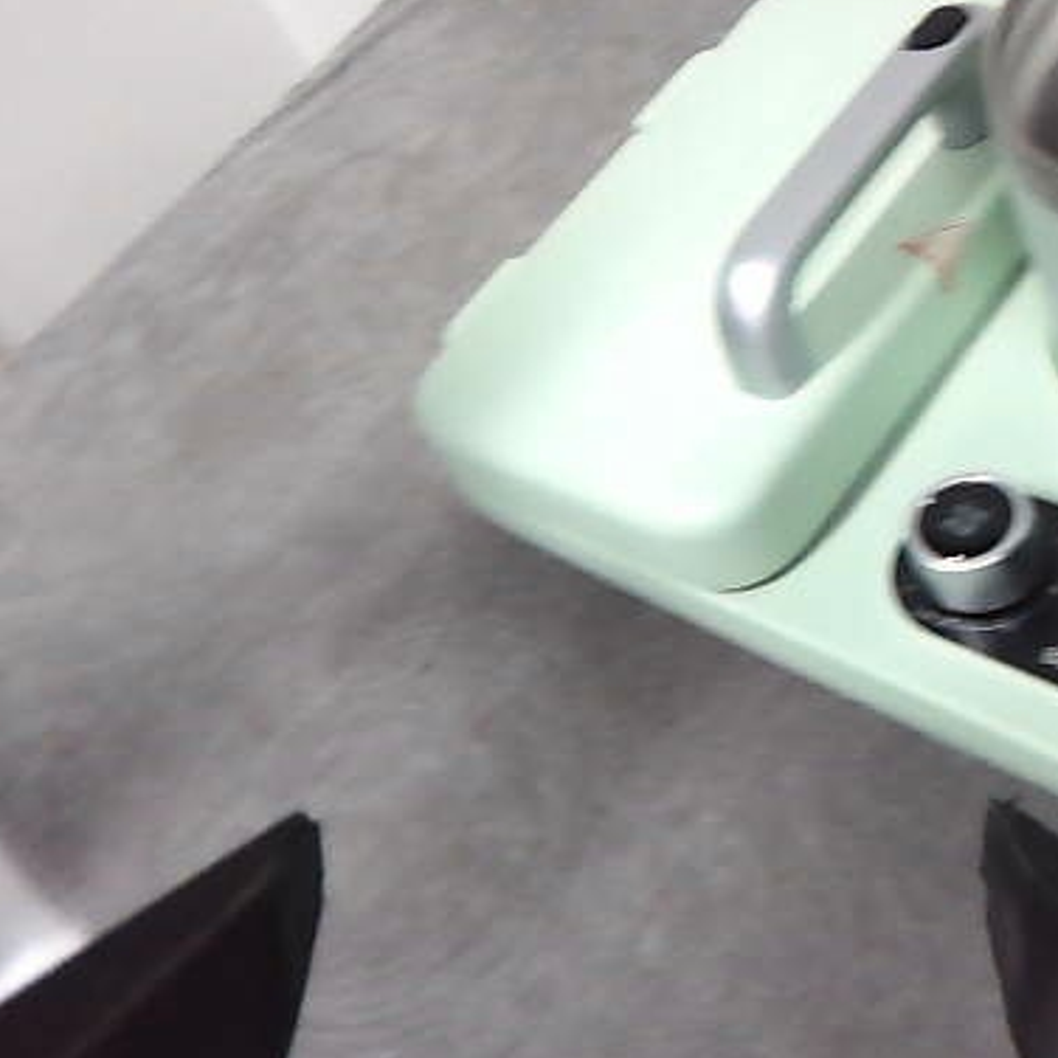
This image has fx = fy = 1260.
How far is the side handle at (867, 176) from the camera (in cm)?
37.3
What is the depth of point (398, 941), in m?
0.419
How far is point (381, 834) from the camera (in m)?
0.449
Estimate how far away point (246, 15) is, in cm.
147.0
